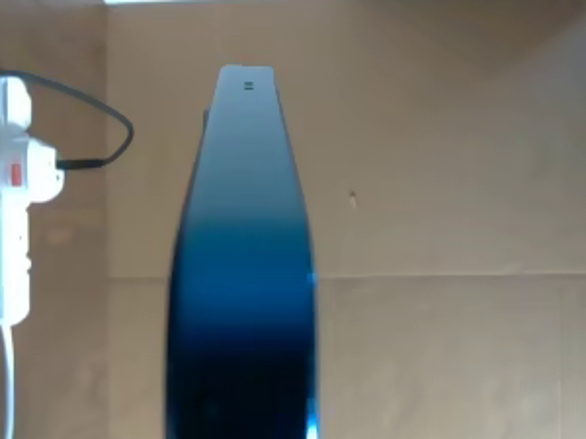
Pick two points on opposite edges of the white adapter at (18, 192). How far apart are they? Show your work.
Physical size ≈ 20.3 cm
Edges: (18, 80), (18, 320)
Size in the image = 320 − 80 = 240 px
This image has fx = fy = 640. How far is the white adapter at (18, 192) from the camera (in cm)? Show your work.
Depth = focal length × physical size / size in the image = 640 × 20.3 / 240 = 54.1 cm
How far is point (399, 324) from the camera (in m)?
0.925
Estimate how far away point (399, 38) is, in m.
0.921
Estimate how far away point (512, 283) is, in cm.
91.1
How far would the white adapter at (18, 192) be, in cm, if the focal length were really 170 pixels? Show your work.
Depth = focal length × physical size / size in the image = 170 × 20.3 / 240 = 14.4 cm
